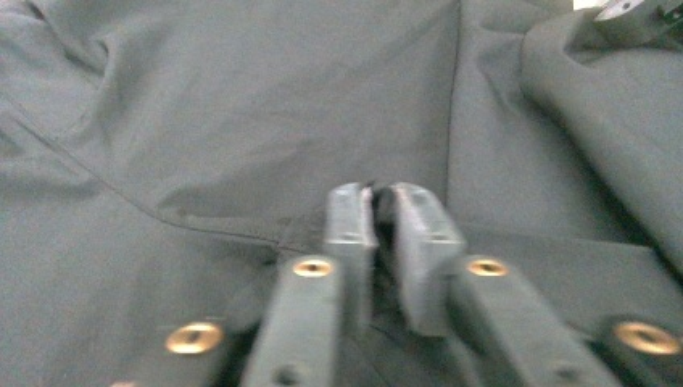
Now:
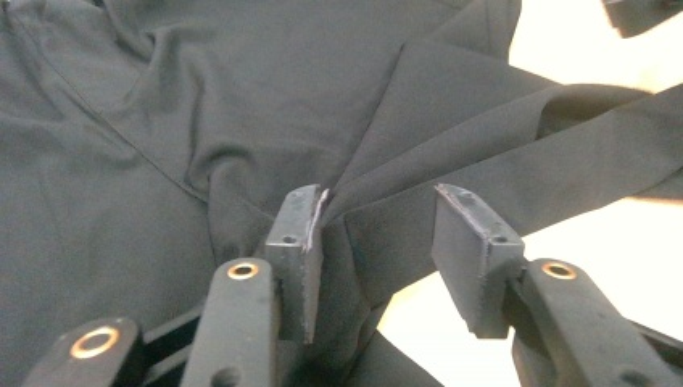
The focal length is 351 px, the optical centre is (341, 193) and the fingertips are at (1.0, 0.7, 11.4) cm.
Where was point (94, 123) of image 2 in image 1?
[49, 150]
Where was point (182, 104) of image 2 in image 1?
[145, 120]
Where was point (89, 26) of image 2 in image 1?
[34, 42]
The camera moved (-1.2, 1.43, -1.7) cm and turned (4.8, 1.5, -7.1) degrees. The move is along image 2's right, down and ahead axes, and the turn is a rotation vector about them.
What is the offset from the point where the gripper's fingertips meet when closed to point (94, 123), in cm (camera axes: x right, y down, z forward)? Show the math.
Match in image 1: (49, 150)
Lens distortion: small
Corrected for the turn = (49, 150) rotated by (-4.8, -1.5, 7.1) degrees = (42, 142)
Disparity in x = 42 - 94 = -52 px
Pixels from centre = 42 - 341 = -299 px
Depth = (focal length * move right - pixels from centre * move ahead) / disparity = (351 * (-1.2) - (-299) * (-1.7)) / (-52) = (-421.2 - 508.3) / (-52) = -929.5 / (-52) = 17.9 cm
Right of the camera: about -12.8 cm
Down from the camera: about -3.6 cm
From the fingertips = (right, down, depth) - fingertips = (-12.8, -3.6, 17.9) - (1.0, 0.7, 11.4) = (-13.8, -4.3, 6.5) cm
Between the fingers? no
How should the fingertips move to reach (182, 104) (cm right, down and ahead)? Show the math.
Match in image 1: (145, 120)
Lens distortion: small
Corrected for the turn = (145, 120) rotated by (-4.8, -1.5, 7.1) degrees = (145, 125)
Disparity in x = 145 - 182 = -37 px
Pixels from centre = 145 - 341 = -196 px
Depth = (focal length * move right - pixels from centre * move ahead) / disparity = (351 * (-1.2) - (-196) * (-1.7)) / (-37) = (-421.2 - 333.2) / (-37) = -754.4 / (-37) = 20.4 cm
Right of the camera = (x - centre x) * depth / focal length = (182 - 341) * 20.4 / 351 = -9.2 cm
Down from the camera = (y - centre y) * depth / focal length = (104 - 193) * 20.4 / 351 = -5.2 cm
From the fingertips = (right, down, depth) - fingertips = (-9.2, -5.2, 20.4) - (1.0, 0.7, 11.4) = (-10.2, -5.9, 9.0) cm
Between the fingers? no
